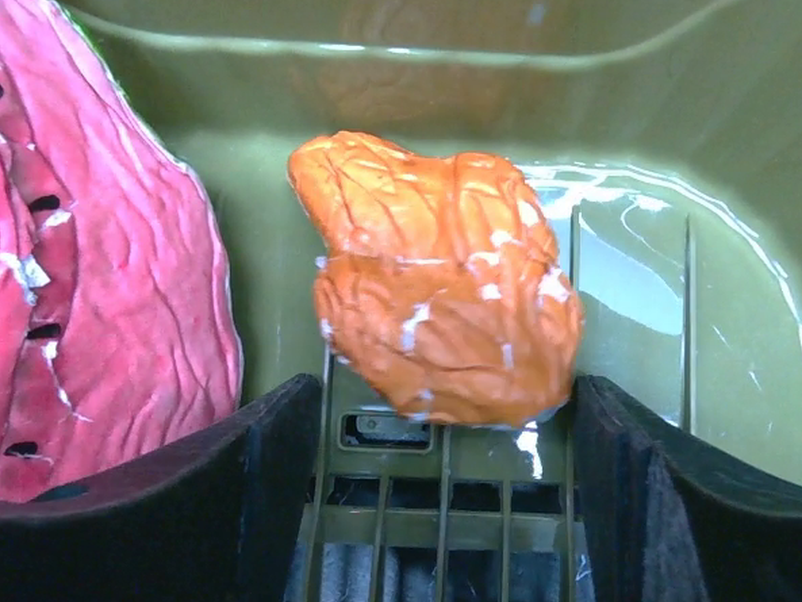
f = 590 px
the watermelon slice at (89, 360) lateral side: left
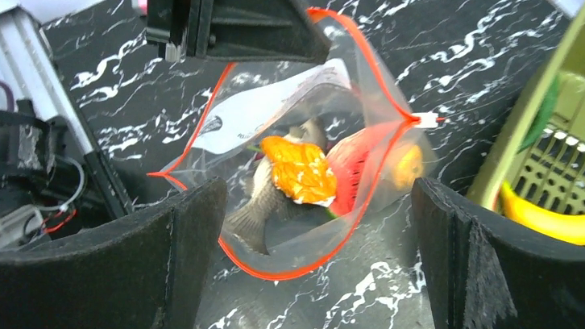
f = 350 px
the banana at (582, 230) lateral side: right
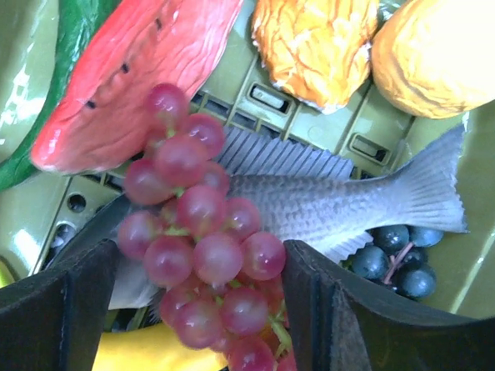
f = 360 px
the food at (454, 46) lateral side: right
